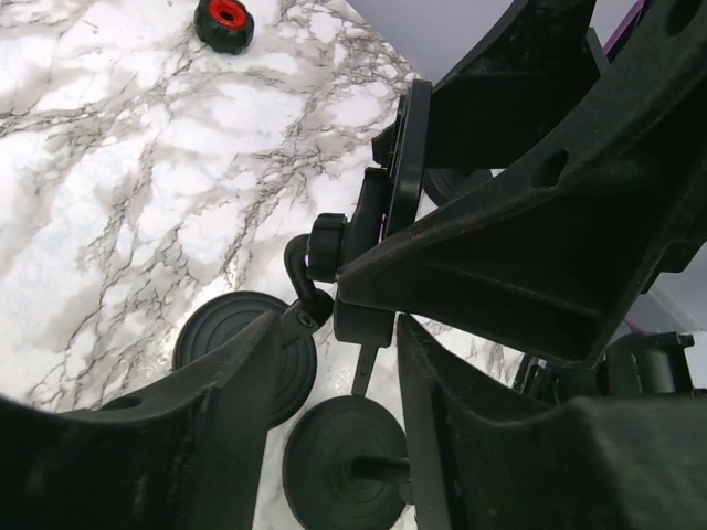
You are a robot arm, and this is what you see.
Prompt: Should the hand be moved left or right to match up with the red-and-black knob?
a) right
b) left
Response: b

Prompt: Would the red-and-black knob remain out ahead of the end effector after it moves 49 cm forward?
a) Yes
b) No
Response: b

